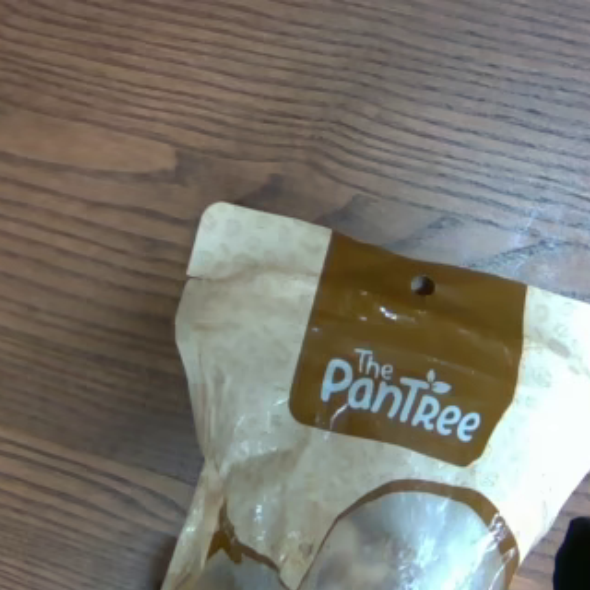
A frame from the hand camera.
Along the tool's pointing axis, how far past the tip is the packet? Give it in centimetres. 8.7 centimetres
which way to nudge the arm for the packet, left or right Right
